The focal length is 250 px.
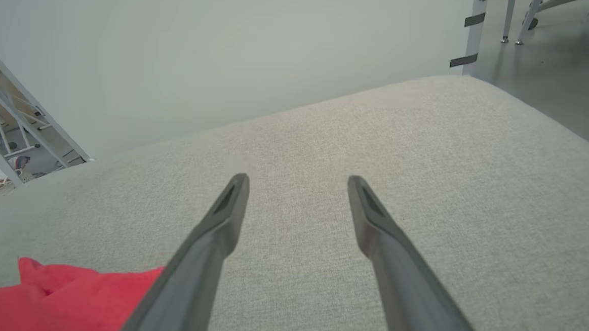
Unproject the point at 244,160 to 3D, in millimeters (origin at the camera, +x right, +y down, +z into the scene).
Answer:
(-74, -8, 366)

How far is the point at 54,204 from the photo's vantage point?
1.338 feet

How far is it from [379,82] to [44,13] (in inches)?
32.29

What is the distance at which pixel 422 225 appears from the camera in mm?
231

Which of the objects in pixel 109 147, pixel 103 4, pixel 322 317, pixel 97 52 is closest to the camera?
pixel 322 317

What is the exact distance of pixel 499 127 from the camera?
311 mm

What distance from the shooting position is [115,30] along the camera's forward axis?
1.801 feet

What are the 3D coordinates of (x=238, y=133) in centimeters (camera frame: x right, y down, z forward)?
(-10.0, -5.8, 44.3)

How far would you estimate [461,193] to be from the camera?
0.25 metres

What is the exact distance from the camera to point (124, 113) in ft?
2.32

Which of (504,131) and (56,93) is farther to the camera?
(56,93)

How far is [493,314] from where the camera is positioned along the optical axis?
0.17 metres

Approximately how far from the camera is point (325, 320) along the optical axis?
0.20 meters

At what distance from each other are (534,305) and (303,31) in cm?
58.3

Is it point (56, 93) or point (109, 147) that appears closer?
point (56, 93)

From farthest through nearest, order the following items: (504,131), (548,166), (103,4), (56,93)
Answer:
1. (56,93)
2. (103,4)
3. (504,131)
4. (548,166)

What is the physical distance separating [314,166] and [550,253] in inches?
8.95

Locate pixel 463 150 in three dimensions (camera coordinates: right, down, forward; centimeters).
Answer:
(19.7, -1.8, 29.0)

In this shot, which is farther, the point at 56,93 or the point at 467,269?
the point at 56,93

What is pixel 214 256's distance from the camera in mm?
74

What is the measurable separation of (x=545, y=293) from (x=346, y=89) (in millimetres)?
571

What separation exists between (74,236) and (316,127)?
379 mm

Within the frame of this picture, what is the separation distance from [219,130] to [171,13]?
30.5cm
